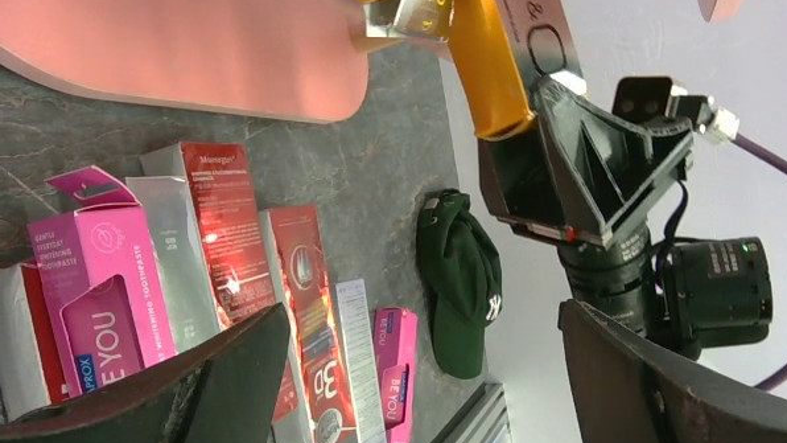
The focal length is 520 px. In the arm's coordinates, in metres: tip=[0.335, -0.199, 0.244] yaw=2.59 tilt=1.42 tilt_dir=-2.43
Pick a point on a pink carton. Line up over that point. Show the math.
Pink carton: pixel (95, 255)
Where the gripper would land: (46, 360)
Offset right in the picture ≈ -0.009 m (measured parallel to the ground, though from here the point appears right of the landing spot)
Offset up in the picture ≈ 0.041 m
Picture right, in the arm's axes = (cos(yaw), sin(yaw)) = (cos(2.59), sin(2.59)) = (-0.852, 0.524)
Picture up, in the arm's axes = (-sin(yaw), cos(yaw)) = (-0.524, -0.852)
Move = offset right × picture right + offset up × picture up = -0.009 × (-0.852, 0.524) + 0.041 × (-0.524, -0.852) = (-0.014, -0.040) m
Goal = tip + move = (0.335, -0.199) + (-0.014, -0.040) = (0.321, -0.239) m
Length of the move = √((-0.014)² + (-0.040)²) = 0.042 m
Lined up to begin with (within 0.02 m)? 0.042 ≥ 0.02, so no
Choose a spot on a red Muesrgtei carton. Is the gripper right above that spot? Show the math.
Red Muesrgtei carton: pixel (288, 228)
Where the gripper would land: (46, 360)
Offset right in the picture ≈ 0.143 m
Offset up in the picture ≈ 0.116 m
Picture right, in the arm's axes = (cos(yaw), sin(yaw)) = (cos(2.59), sin(2.59)) = (-0.852, 0.524)
Picture up, in the arm's axes = (-sin(yaw), cos(yaw)) = (-0.524, -0.852)
Move = offset right × picture right + offset up × picture up = 0.143 × (-0.852, 0.524) + 0.116 × (-0.524, -0.852) = (-0.183, -0.024) m
Goal = tip + move = (0.335, -0.199) + (-0.183, -0.024) = (0.152, -0.223) m
Length of the move = √((-0.183)² + (-0.024)²) = 0.185 m
Lined up (within 0.02 m)? 0.185 ≥ 0.02, so no
